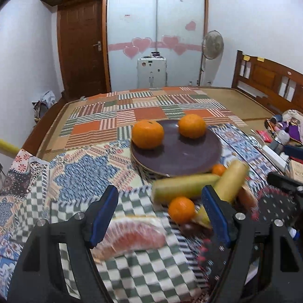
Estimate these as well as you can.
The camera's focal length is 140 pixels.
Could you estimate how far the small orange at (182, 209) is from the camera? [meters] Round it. 0.17 meters
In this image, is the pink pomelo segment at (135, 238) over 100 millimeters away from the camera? yes
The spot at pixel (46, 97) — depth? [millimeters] 1324 millimeters
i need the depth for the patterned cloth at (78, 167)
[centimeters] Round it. 28 centimeters
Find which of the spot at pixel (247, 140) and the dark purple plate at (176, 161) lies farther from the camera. the spot at pixel (247, 140)
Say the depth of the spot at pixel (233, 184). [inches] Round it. 6 inches
